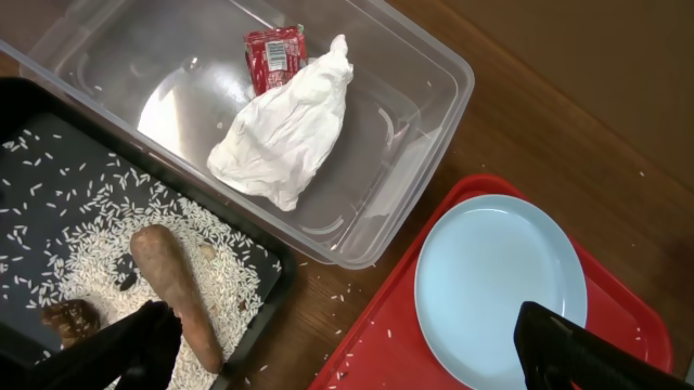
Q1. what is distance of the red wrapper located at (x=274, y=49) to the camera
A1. Around 318 mm.

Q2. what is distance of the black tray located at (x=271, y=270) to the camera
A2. Around 309 mm.

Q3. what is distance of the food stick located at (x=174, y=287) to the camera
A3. Around 265 mm.

